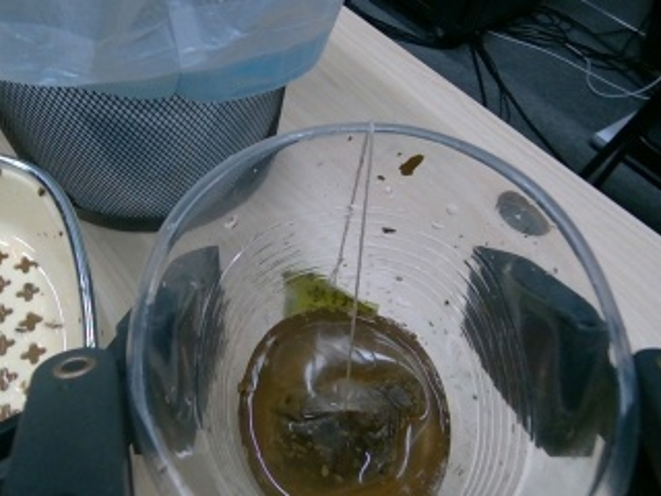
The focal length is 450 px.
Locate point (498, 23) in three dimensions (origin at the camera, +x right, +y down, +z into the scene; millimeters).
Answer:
(696, -931, 1895)

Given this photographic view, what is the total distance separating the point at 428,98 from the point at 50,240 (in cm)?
38.8

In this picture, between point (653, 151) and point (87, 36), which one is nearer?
point (87, 36)

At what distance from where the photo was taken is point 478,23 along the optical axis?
5.805ft

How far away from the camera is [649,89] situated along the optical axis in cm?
186.1

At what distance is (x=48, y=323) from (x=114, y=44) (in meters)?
0.105

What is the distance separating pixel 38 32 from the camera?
14.8 centimetres

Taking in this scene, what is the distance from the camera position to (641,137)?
91.7 cm

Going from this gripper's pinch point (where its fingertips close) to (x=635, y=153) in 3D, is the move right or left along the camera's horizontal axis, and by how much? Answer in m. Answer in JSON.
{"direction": "right", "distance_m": 0.610}

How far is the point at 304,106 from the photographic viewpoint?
411 mm

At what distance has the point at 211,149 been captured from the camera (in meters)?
0.271

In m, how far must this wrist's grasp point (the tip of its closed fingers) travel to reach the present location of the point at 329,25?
0.165

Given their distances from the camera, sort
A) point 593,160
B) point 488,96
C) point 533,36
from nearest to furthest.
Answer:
point 593,160, point 488,96, point 533,36

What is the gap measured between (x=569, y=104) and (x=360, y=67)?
60.73 inches

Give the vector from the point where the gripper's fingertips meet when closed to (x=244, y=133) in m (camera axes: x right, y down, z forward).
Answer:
(-0.057, -0.079, 0.169)

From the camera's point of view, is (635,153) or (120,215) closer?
(120,215)

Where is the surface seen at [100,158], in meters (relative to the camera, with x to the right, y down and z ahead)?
(-0.131, -0.051, 0.247)

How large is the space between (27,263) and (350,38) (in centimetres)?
42.6

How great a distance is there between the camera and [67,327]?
0.505ft

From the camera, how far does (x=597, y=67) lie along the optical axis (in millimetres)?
1903

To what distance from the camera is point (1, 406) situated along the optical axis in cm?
13.8

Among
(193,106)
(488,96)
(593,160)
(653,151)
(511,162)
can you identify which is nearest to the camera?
(193,106)

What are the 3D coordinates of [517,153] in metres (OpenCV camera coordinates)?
(0.176, -0.089, 0.434)

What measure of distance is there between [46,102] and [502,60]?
1.899 m

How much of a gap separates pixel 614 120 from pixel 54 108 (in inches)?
75.88

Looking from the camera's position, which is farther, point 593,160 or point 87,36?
point 593,160
